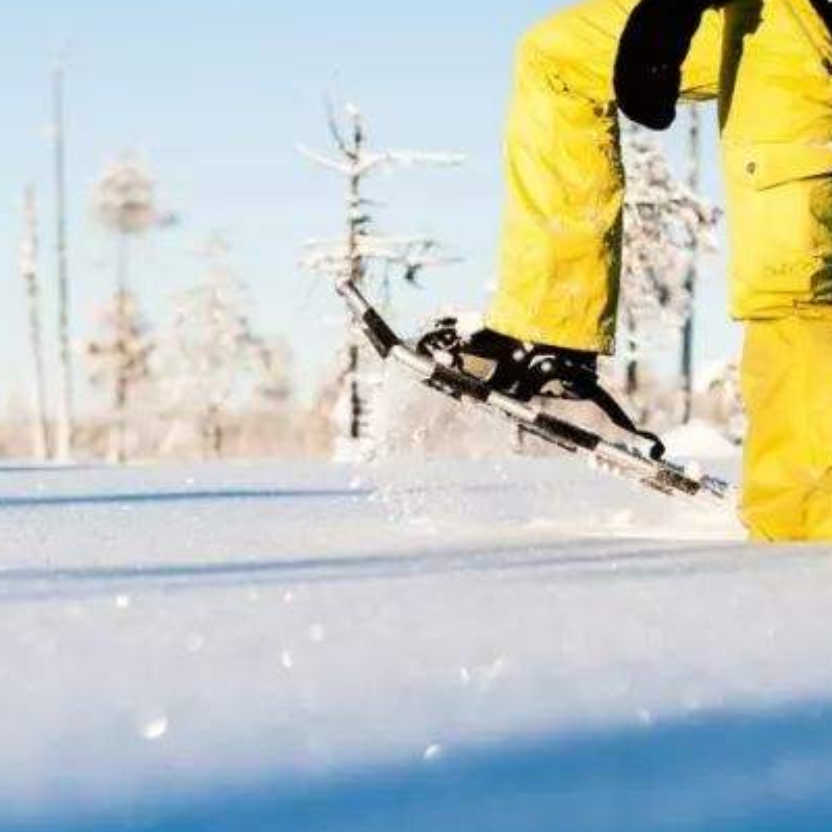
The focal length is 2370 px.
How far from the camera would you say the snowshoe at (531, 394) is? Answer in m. 3.170 metres
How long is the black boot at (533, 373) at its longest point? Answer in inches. 14.1 inches
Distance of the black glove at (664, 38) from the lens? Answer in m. 2.988 metres
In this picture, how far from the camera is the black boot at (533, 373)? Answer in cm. 317.0 centimetres
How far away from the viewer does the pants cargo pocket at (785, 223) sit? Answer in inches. 118.9 inches
